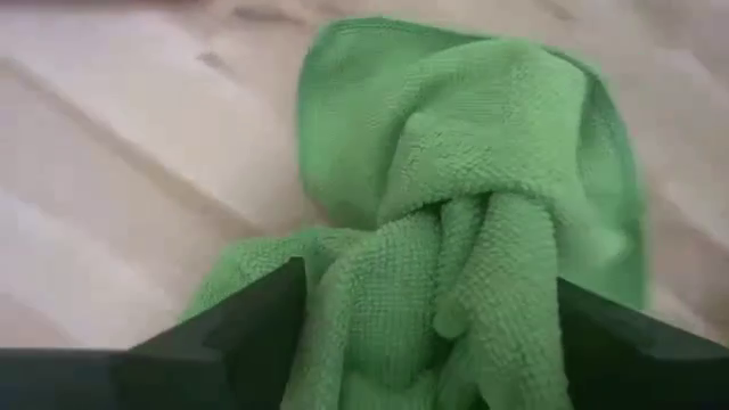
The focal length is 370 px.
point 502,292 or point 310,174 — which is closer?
point 502,292

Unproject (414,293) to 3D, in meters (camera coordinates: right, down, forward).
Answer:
(0.012, 0.021, 0.090)

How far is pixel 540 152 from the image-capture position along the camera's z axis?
0.292ft

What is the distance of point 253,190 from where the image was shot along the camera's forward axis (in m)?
0.161

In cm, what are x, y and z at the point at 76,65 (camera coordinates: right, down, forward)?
(-11.8, -5.8, 14.8)

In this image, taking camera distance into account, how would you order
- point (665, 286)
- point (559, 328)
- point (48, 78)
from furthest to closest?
point (665, 286) → point (48, 78) → point (559, 328)

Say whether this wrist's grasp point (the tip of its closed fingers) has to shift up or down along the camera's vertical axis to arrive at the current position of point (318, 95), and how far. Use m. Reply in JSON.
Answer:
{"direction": "up", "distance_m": 0.065}

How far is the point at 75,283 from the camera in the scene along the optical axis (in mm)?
157

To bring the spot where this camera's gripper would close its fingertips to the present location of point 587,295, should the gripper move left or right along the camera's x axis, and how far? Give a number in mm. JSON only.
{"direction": "right", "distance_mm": 37}

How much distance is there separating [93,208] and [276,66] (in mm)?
98

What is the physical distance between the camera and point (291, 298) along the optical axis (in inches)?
3.40

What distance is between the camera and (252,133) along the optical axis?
158 mm

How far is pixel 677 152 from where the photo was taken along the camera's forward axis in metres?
0.179

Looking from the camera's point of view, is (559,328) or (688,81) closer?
(559,328)

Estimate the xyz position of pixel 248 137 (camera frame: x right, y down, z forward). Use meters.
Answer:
(-0.051, -0.030, 0.159)

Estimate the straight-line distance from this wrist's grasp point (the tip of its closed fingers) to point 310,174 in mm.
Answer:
64

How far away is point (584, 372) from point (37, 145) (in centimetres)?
20.2

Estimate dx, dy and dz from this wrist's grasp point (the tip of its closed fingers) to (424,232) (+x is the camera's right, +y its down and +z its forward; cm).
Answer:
(0.4, -1.2, -1.6)

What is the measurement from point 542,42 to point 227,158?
15.1 cm

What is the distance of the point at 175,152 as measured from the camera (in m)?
0.156

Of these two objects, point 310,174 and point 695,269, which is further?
point 695,269

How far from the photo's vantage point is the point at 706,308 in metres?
0.190

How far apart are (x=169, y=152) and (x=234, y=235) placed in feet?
0.146

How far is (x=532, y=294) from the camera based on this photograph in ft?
0.243

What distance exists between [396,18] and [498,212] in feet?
0.366

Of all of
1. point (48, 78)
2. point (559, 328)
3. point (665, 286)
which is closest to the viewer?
point (559, 328)

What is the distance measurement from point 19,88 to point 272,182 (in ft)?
0.348
